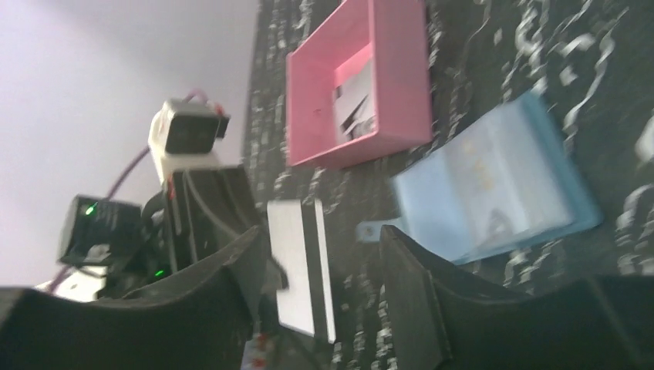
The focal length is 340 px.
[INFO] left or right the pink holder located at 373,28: right
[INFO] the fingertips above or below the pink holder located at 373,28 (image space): below
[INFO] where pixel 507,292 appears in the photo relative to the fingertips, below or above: below
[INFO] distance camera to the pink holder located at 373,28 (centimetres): 29
